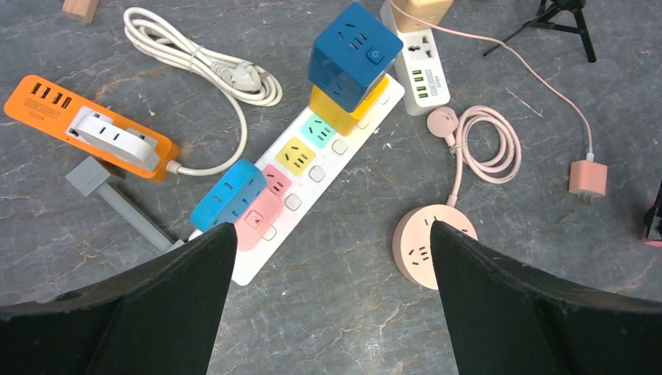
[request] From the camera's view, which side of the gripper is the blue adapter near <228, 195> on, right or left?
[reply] left
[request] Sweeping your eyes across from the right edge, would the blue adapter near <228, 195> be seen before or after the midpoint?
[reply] after
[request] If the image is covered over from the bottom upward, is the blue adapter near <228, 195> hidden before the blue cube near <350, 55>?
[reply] yes
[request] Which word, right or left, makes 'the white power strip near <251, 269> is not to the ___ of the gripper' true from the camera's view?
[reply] right
